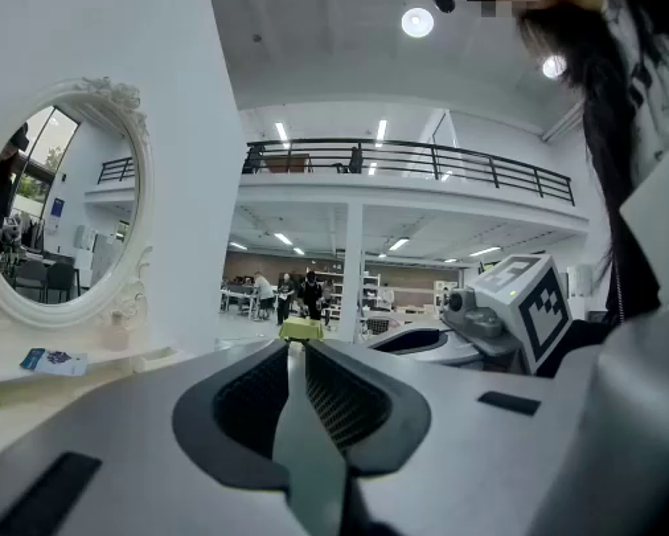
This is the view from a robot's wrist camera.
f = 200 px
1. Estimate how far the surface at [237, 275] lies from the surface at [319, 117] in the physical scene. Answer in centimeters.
511.4 cm
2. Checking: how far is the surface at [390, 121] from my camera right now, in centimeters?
411.9 cm
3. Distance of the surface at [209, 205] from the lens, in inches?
33.2 in
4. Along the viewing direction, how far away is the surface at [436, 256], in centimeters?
590.7 cm
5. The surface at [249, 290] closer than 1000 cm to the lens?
yes
